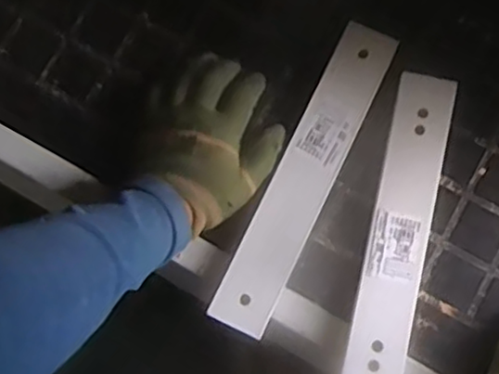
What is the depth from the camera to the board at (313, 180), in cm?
60.7
